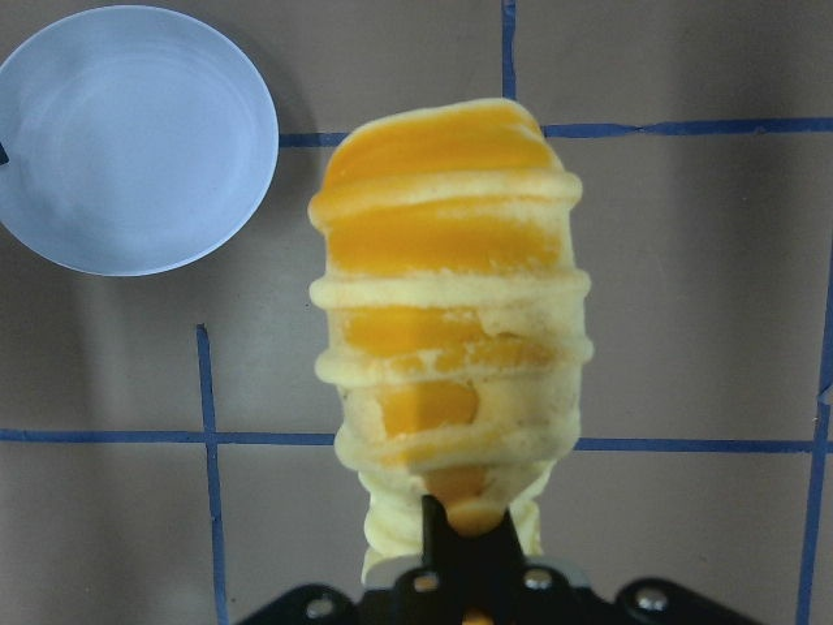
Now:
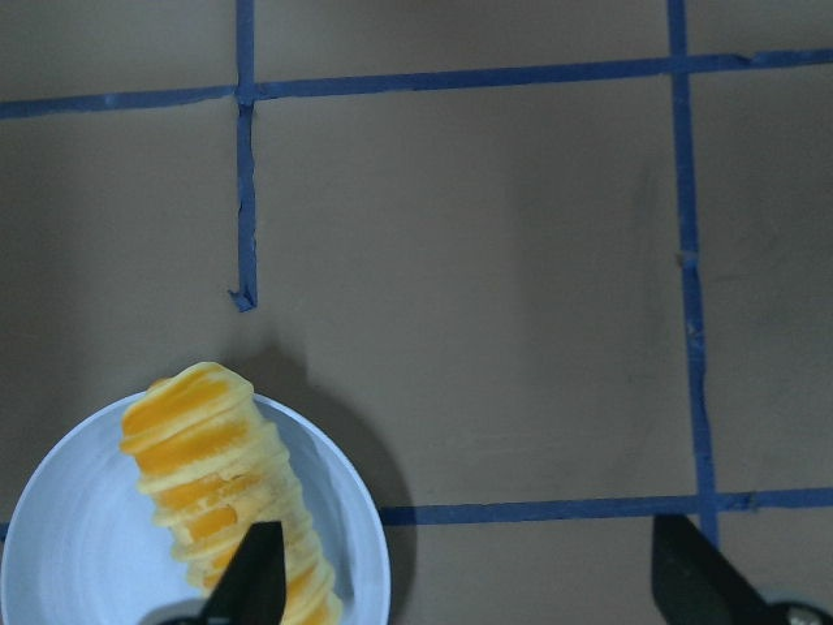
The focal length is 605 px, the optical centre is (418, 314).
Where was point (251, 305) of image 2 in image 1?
out of view
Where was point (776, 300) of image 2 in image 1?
out of view
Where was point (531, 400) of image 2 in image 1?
[385, 55]
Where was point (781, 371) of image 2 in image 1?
[572, 33]
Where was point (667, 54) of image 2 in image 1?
out of view
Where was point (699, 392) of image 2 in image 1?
[509, 50]
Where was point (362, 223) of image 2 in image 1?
out of view
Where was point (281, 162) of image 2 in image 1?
out of view
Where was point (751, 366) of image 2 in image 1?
[549, 29]
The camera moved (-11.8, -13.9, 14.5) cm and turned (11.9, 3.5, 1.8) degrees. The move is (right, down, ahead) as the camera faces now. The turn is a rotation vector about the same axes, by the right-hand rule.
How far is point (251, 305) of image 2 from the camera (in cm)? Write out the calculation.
Match in image 1: out of view, so can't triangulate
Depth by eye ≈ 33.0 cm
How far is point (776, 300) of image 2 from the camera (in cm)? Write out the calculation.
Match in image 1: out of view, so can't triangulate
Depth by eye ≈ 32.4 cm
